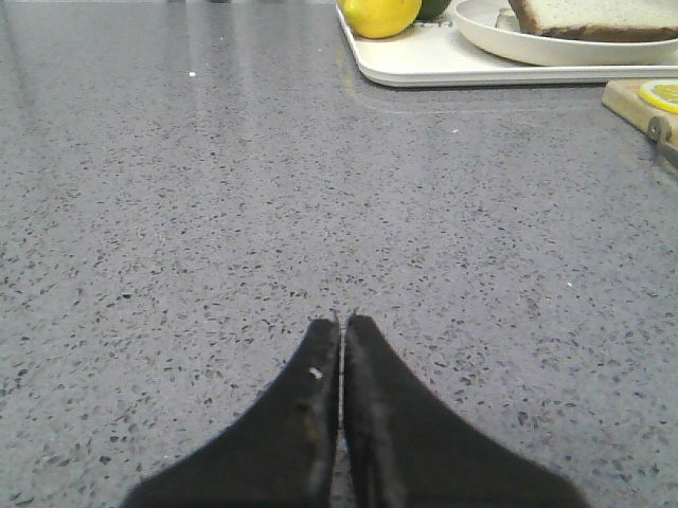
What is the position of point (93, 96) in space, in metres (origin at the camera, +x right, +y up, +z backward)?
(-0.177, 0.096, -0.377)

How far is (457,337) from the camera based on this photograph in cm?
18.1

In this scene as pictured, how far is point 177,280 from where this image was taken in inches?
8.11

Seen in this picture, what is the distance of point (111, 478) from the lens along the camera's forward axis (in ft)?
0.453

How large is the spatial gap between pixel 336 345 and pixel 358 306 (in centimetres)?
8.5

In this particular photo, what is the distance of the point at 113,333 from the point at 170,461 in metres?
0.058

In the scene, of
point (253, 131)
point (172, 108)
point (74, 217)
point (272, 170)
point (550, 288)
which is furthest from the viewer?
point (172, 108)

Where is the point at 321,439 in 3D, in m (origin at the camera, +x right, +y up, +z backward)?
(-0.003, -0.030, -0.075)

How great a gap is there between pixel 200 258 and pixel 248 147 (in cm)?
10.9

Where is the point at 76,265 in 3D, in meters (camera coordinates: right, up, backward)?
(-0.108, -0.014, -0.214)

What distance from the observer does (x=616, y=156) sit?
0.300m

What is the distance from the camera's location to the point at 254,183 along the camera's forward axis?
272 millimetres

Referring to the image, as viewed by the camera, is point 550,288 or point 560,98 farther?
point 560,98

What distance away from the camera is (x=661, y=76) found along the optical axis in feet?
1.316

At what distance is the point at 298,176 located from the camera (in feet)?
0.917

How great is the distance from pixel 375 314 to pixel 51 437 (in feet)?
0.352

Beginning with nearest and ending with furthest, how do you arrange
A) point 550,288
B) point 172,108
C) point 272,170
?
1. point 550,288
2. point 272,170
3. point 172,108

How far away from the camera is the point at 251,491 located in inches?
2.35

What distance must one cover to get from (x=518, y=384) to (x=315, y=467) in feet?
0.380

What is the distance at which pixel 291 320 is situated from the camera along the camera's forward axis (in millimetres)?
188

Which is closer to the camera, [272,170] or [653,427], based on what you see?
[653,427]

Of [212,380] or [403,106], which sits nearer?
[212,380]

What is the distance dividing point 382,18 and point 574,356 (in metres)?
0.386
